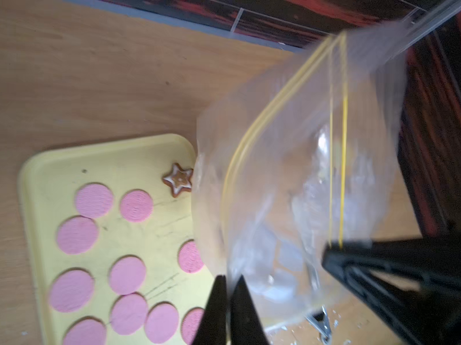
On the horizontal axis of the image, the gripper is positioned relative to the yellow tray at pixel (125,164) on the right.
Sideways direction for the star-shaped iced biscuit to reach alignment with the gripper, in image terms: right.
